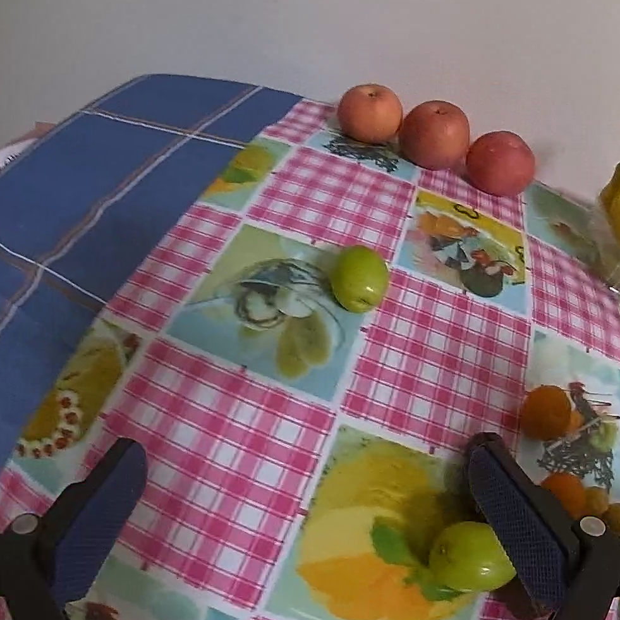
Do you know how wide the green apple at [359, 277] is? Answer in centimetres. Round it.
4 centimetres.

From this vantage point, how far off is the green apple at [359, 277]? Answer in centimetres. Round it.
24 centimetres.

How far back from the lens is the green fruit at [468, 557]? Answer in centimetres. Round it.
15 centimetres.

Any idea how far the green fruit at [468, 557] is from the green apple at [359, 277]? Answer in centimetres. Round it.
18 centimetres.

